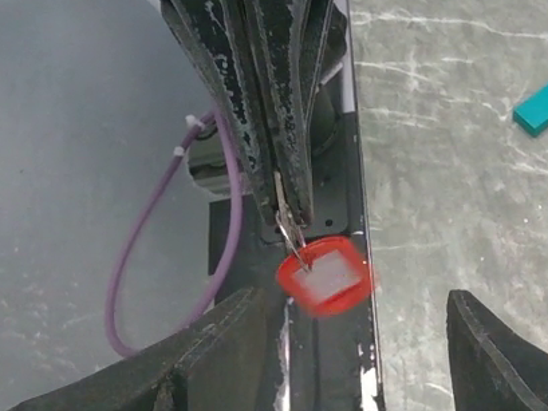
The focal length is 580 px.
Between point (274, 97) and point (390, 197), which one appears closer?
point (274, 97)

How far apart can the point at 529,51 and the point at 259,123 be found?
41.7cm

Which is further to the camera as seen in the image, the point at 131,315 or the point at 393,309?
the point at 131,315

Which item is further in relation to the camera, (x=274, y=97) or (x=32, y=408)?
(x=274, y=97)

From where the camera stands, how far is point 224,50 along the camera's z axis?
0.432ft

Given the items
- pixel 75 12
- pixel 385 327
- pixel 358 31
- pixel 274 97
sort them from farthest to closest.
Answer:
1. pixel 75 12
2. pixel 358 31
3. pixel 385 327
4. pixel 274 97

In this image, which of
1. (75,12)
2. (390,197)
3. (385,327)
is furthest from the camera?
(75,12)

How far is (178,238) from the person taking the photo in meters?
0.488

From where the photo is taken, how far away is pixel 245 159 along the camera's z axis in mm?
142

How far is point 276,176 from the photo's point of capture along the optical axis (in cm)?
14.4

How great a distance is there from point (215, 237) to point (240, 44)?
1.152 feet

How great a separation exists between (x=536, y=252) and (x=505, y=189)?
56 millimetres

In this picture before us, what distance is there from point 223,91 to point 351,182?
33.5 cm

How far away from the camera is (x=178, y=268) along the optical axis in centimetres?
47.5

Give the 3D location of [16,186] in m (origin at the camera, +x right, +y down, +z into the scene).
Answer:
(-0.228, -0.016, 0.571)

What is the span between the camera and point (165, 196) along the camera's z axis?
0.512 m

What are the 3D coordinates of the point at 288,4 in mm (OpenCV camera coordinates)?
(4, -43, 127)

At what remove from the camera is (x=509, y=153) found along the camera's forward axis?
0.435 meters

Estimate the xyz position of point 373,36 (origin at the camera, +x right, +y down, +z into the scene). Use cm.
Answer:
(9.2, -15.5, 53.3)

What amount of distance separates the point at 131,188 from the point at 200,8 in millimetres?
413

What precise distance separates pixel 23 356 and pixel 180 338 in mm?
422

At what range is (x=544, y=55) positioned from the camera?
1.530 ft

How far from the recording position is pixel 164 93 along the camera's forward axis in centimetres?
57.0
